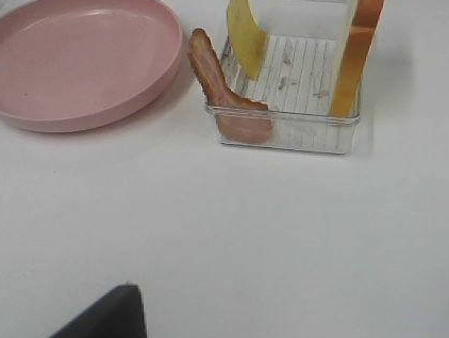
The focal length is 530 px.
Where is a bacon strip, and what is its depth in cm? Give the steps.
Location: (249, 128)
Edges: (187, 52), (262, 141)
Size in the image = sqrt((262 - 187)**2 + (141 - 52)**2) = 116 px
Physical size ~ 9.8 cm
Depth = focal length * physical size / size in the image = 530 * 9.8 / 116 = 44.8 cm
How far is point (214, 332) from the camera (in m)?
0.37
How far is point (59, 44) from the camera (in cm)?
56.5
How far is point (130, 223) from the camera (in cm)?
42.7
